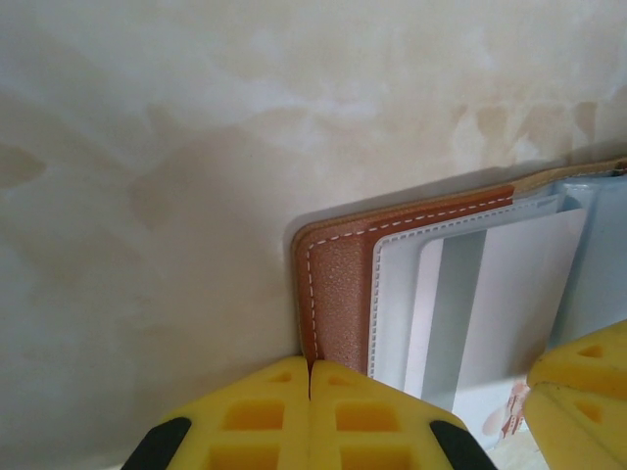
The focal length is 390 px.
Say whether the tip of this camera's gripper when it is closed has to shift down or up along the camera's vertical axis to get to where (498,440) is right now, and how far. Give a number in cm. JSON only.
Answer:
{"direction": "down", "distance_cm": 3.7}

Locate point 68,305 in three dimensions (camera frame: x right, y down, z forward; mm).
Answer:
(-40, 11, 64)

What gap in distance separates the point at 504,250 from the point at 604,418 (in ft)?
0.149

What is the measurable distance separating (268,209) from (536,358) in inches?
4.12

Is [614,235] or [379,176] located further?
[614,235]

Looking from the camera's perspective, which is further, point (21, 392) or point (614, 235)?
point (614, 235)

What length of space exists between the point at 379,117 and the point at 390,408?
0.180 ft

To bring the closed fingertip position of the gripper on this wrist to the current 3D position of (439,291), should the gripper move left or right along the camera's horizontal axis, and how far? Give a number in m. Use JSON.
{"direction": "right", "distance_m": 0.032}

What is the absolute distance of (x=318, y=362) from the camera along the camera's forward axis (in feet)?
0.286

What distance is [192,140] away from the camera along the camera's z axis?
6.2 cm

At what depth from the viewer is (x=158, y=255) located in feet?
0.220

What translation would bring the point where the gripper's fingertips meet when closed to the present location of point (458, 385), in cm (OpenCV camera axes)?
(4.3, 0.9, 1.8)

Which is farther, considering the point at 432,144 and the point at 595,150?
the point at 595,150

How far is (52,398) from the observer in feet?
0.224

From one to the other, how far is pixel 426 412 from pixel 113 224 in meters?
0.061

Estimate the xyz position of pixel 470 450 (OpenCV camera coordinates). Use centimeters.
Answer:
(2.4, 3.1, 5.5)

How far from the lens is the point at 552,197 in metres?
0.102

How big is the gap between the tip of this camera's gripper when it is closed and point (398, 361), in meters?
0.023

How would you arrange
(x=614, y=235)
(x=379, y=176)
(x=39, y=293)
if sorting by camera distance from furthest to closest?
(x=614, y=235) → (x=379, y=176) → (x=39, y=293)

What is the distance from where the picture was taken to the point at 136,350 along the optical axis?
72 mm

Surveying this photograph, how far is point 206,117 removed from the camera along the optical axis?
6.2 centimetres

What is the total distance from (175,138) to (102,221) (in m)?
0.018

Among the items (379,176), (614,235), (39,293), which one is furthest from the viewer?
(614,235)

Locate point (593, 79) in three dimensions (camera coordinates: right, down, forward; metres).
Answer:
(0.075, -0.042, 0.100)

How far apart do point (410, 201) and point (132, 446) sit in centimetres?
8.0

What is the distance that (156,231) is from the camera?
0.065 metres

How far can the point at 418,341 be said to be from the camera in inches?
3.89
